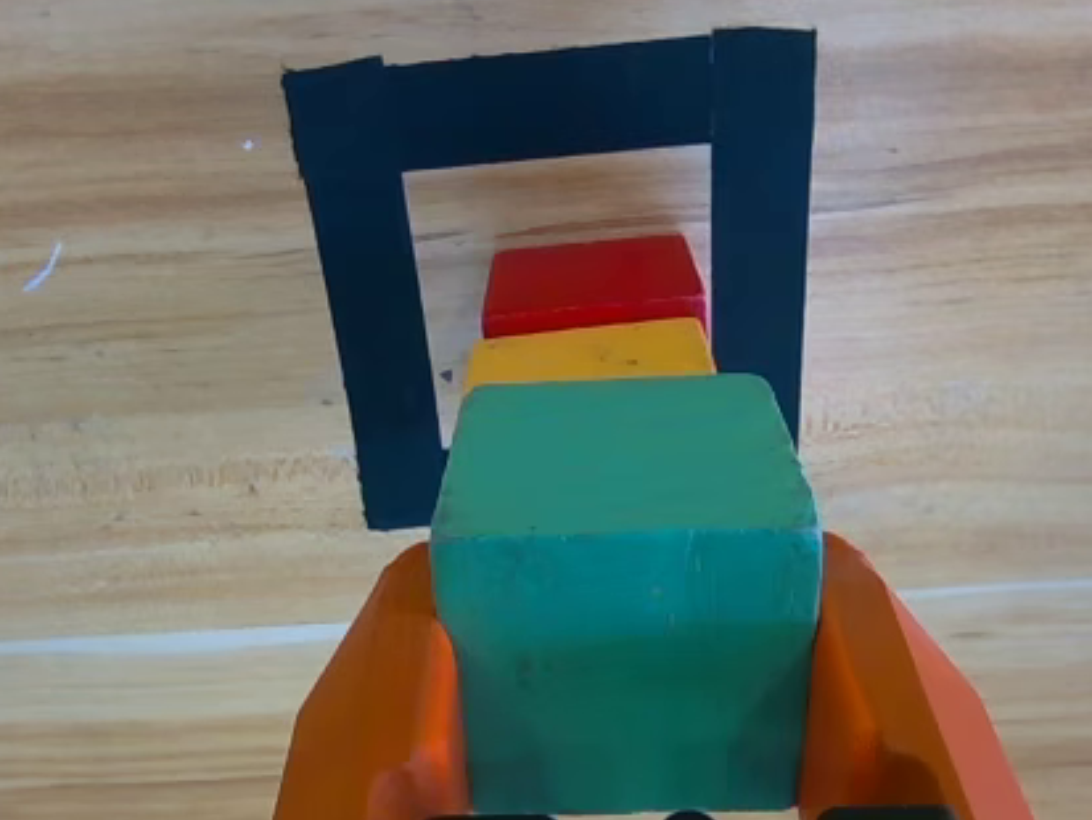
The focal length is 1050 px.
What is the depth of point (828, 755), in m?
0.113
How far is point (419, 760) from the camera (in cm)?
9.9
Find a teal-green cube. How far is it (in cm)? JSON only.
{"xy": [625, 546], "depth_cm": 11.2}
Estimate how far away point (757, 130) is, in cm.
20.4
